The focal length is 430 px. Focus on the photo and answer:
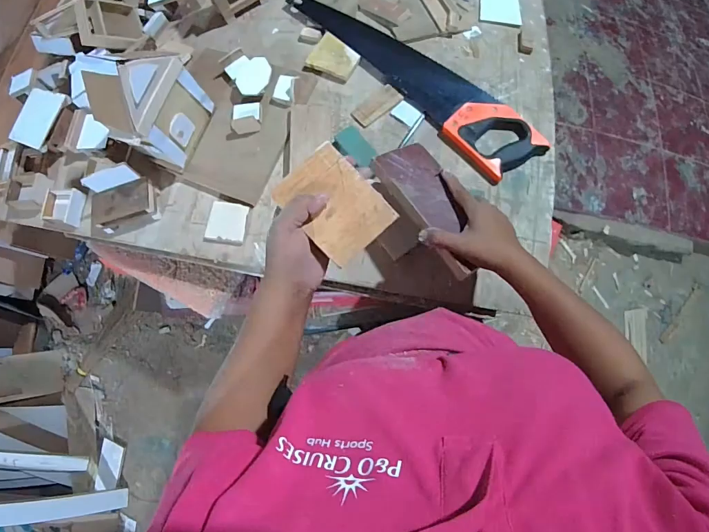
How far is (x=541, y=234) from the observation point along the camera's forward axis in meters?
0.623

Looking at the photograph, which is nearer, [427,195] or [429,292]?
[427,195]

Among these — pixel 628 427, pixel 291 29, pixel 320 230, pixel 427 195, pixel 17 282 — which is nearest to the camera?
pixel 628 427

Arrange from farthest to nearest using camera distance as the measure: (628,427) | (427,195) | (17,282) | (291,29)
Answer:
(17,282)
(291,29)
(427,195)
(628,427)

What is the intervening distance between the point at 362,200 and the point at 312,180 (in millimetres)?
53

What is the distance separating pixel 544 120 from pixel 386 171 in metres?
0.333

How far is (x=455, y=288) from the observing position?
619 millimetres

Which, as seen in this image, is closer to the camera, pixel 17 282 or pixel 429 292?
pixel 429 292

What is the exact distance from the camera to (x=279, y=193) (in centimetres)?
40.9

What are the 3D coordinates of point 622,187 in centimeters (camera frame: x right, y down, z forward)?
(92.5, -26.0, 121.8)

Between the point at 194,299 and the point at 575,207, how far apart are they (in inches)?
45.01

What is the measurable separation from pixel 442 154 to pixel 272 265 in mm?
382

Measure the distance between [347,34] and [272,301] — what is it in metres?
0.542

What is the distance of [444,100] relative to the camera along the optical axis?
65.8cm

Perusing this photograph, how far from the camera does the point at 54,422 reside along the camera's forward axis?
127.9 cm

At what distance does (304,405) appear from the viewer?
29.7 cm

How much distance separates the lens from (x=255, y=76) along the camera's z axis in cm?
63.7

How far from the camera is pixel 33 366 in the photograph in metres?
1.256

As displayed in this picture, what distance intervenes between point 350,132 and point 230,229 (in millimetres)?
243

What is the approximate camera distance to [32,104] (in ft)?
2.048

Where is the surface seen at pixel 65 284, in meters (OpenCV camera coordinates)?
(-1.154, 0.076, 1.420)

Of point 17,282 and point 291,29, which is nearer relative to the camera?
point 291,29

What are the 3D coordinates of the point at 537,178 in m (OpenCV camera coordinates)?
(0.298, -0.138, 0.631)
